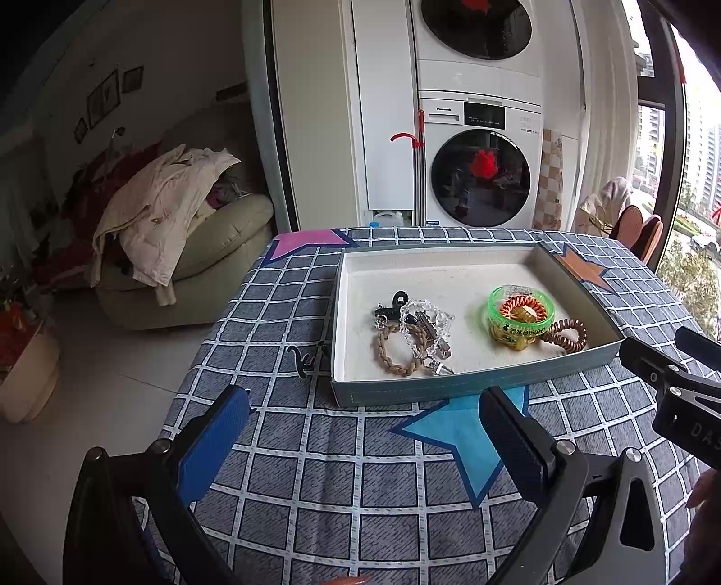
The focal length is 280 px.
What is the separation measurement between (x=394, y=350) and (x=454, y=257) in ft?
0.591

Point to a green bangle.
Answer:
(521, 313)

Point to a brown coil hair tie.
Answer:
[568,335]

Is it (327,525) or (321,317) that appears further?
(321,317)

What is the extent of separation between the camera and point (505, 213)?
3.912 feet

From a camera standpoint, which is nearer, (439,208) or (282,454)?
(282,454)

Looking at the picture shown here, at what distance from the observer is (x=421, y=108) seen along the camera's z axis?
964mm

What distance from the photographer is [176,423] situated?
201 millimetres

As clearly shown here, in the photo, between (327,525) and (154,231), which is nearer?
(327,525)

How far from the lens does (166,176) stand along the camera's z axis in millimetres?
786

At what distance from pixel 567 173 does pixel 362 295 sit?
154.0 cm

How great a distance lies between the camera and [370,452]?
0.182 m

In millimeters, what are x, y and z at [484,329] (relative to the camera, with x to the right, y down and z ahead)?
(124, 22, 267)

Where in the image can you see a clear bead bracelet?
(428, 324)

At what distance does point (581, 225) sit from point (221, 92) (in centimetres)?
228.8

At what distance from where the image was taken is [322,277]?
1.224 feet

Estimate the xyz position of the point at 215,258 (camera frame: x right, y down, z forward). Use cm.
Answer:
(-49.5, -16.4, 82.9)

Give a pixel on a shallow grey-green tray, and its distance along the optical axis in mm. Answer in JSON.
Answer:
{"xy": [451, 387], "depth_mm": 199}

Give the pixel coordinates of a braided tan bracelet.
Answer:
(397,356)

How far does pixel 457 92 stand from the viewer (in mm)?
884

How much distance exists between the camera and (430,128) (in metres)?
1.014

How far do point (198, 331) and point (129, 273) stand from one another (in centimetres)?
44.8
